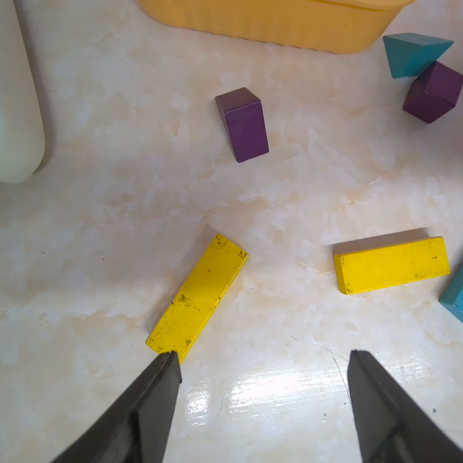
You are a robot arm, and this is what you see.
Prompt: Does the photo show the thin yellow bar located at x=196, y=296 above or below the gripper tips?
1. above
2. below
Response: 1

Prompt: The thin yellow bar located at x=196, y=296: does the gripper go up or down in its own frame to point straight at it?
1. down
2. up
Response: 1

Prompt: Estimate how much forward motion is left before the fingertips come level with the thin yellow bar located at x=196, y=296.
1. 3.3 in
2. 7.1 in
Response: 1

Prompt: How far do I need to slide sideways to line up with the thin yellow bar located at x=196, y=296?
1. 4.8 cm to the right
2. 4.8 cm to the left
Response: 2

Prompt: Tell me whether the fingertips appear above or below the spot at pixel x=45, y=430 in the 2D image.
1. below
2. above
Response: 2

